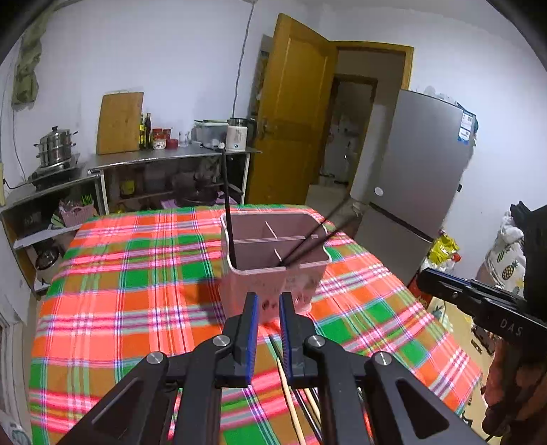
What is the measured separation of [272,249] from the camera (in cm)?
30.7

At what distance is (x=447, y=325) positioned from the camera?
2.108ft

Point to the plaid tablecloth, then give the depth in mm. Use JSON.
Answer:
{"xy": [140, 278], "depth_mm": 323}

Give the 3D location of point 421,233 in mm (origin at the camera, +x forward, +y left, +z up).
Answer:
(1045, -853, -42)

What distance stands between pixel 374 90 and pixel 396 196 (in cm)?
231.7

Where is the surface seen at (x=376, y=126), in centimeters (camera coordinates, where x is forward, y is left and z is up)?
(259.7, -144.3, 138.6)

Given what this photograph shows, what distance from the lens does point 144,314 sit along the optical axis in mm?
267

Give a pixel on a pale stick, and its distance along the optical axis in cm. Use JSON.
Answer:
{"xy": [290, 402], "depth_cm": 19.8}

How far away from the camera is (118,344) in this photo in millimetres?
208

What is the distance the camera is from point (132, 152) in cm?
120.1

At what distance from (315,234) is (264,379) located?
22.6cm

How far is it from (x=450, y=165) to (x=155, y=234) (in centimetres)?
131.9

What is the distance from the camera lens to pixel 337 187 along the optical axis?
3800 millimetres

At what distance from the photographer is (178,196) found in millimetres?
1506

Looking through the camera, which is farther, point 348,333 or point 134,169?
point 134,169

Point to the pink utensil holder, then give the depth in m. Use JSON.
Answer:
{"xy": [274, 257], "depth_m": 0.312}

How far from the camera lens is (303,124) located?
1875mm

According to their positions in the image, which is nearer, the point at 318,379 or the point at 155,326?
the point at 318,379

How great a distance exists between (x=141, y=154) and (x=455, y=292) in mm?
1485

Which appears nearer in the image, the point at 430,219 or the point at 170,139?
the point at 430,219
